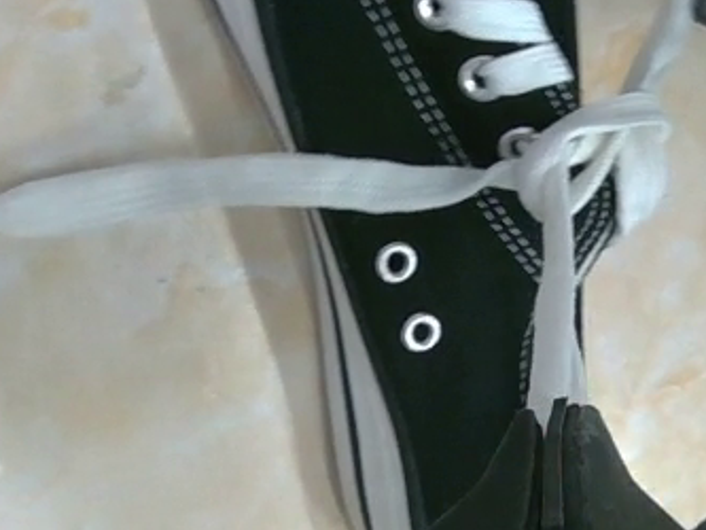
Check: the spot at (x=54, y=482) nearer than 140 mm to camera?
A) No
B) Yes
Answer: A) No
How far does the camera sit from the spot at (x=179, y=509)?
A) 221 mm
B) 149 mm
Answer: A) 221 mm
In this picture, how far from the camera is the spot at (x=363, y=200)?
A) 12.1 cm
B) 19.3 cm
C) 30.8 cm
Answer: B) 19.3 cm
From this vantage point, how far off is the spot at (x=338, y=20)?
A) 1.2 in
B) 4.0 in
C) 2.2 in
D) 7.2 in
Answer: D) 7.2 in
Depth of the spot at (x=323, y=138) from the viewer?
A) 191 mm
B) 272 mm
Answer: A) 191 mm
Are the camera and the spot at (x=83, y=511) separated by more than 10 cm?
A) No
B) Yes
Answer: B) Yes
